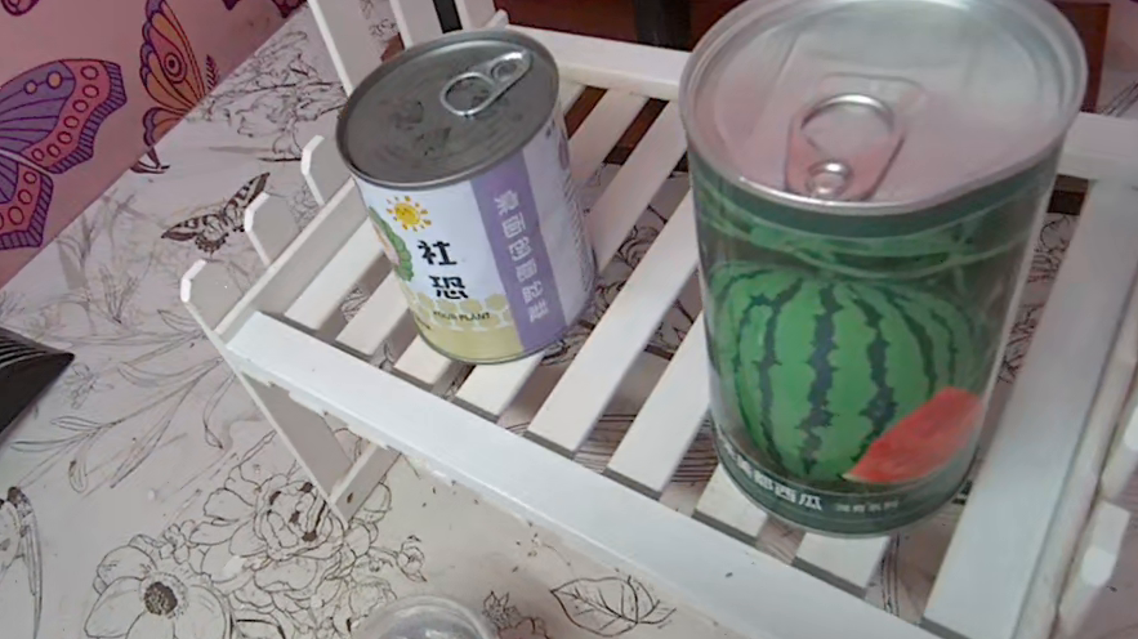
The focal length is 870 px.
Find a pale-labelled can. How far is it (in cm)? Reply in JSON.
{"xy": [450, 133], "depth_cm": 27.6}
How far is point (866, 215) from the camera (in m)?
0.160
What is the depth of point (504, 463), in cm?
27.9
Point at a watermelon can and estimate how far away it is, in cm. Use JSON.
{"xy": [879, 101], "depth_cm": 17.7}
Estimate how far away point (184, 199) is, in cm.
68.0
